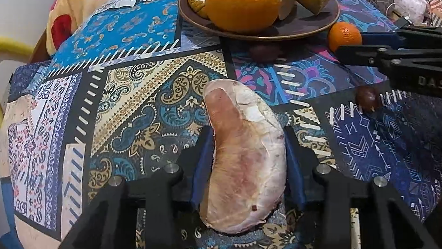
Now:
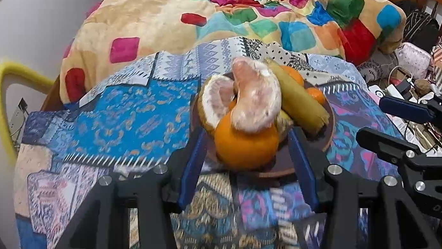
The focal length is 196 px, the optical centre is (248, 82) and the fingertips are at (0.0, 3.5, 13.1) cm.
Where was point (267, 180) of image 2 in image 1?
[270, 55]
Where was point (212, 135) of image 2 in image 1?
[202, 11]
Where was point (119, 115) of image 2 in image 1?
[101, 22]
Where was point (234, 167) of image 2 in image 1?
[227, 29]
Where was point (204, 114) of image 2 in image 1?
out of view
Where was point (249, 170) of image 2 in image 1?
[245, 33]
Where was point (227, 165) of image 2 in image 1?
[219, 30]
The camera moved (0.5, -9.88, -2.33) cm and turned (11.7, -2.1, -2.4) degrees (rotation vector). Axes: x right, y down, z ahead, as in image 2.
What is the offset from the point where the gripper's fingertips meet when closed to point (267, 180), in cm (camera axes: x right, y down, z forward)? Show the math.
In image 1: (270, 55)
Lens distortion: too large to triangulate
Estimated depth: about 20.2 cm
Right of the camera: about 2.2 cm
Down from the camera: about 11.1 cm
Offset = (right, down, depth) - fingertips = (2.2, 11.1, 20.2) - (0.0, 3.5, 13.1) = (2.2, 7.6, 7.1) cm
Between the fingers? no
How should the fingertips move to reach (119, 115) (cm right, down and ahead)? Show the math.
In image 1: (101, 22)
Lens distortion: too large to triangulate
Estimated depth: about 25.2 cm
Right of the camera: about -19.9 cm
Down from the camera: about 5.2 cm
Offset = (right, down, depth) - fingertips = (-19.9, 5.2, 25.2) - (0.0, 3.5, 13.1) = (-19.9, 1.7, 12.1) cm
Between the fingers? no
